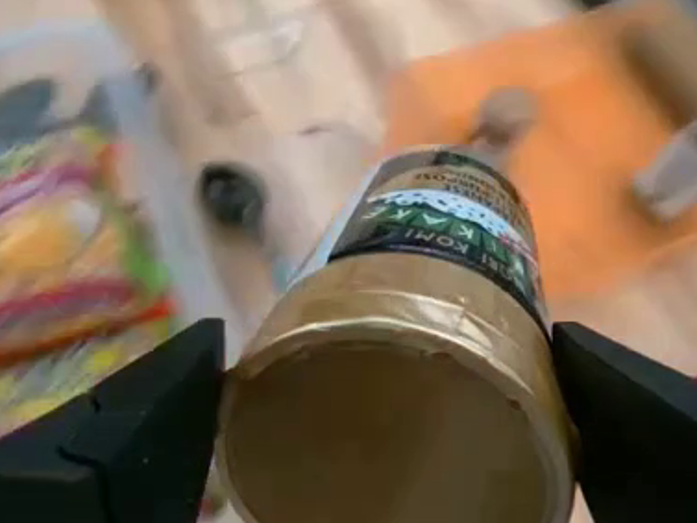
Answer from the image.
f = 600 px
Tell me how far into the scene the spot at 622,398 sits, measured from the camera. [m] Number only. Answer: 0.082
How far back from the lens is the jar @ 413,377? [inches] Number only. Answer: 3.5
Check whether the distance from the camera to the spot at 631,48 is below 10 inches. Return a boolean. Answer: false
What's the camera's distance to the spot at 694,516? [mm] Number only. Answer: 69
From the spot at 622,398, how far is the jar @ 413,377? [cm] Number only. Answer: 2.8
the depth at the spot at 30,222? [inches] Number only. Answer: 10.9
